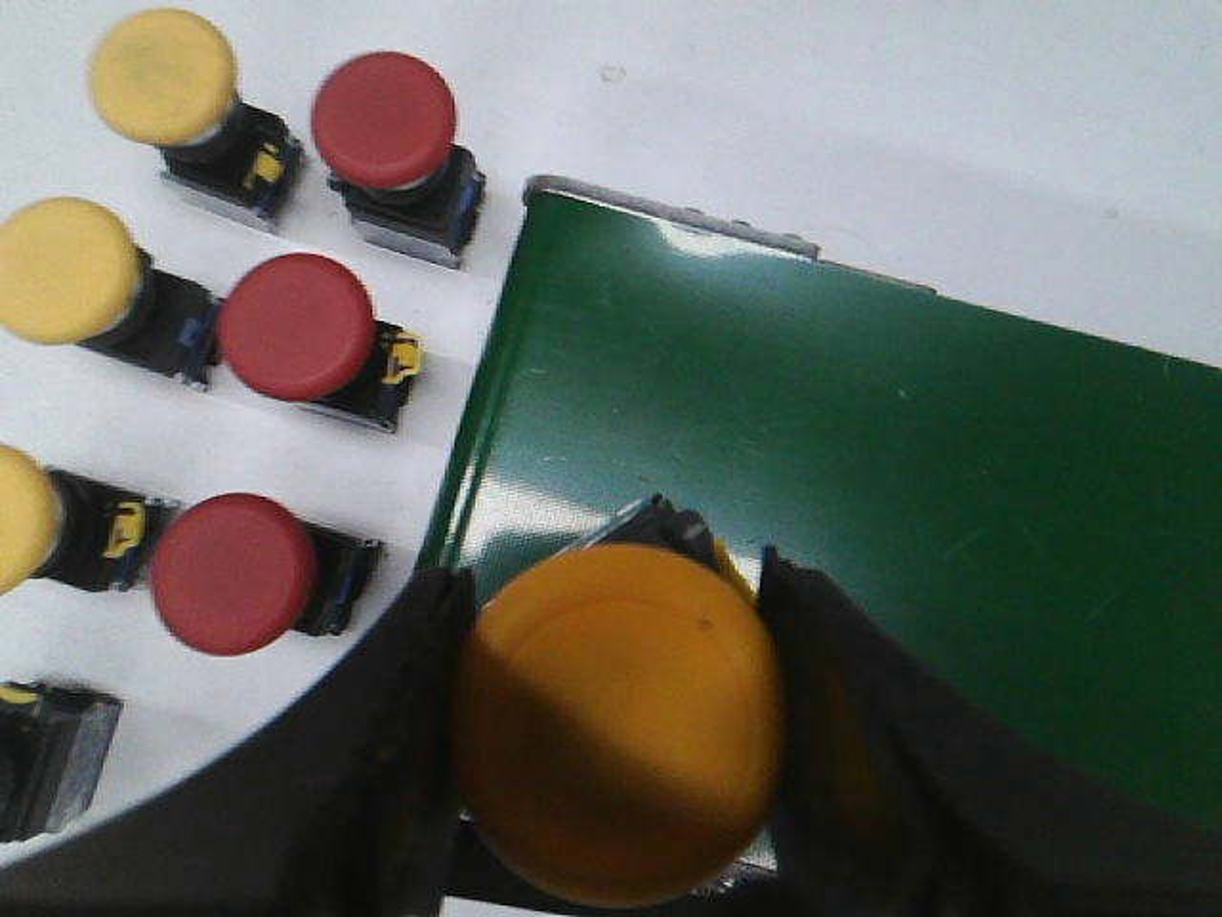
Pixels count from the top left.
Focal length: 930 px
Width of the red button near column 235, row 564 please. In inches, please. About 1.5 inches across.
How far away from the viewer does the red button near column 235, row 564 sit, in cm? I'd say 22.4 centimeters.
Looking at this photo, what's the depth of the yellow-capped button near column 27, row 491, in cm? 22.7 centimeters or so.
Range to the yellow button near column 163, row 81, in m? About 0.245 meters.
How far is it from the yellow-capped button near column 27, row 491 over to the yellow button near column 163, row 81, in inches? It comes to 4.3 inches.
